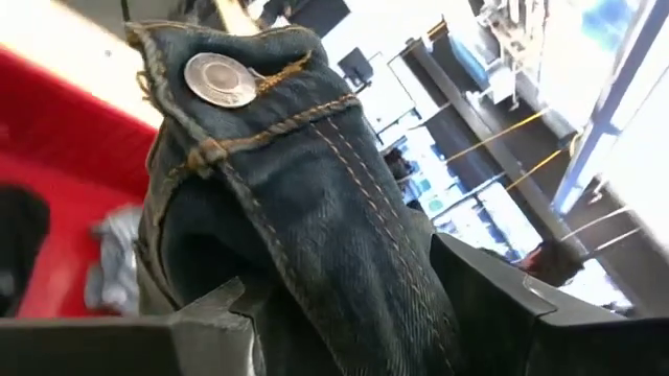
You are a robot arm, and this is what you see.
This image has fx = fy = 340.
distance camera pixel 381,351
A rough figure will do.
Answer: I'd say 3 in.
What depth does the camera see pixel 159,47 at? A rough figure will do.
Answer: Pixel 159,47 sits about 3 in away.
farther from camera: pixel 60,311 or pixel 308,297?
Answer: Pixel 60,311.
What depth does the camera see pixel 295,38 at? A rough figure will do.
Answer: Around 4 in.
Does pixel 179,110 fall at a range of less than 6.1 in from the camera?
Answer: Yes.
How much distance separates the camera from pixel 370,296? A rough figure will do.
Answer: About 3 in.
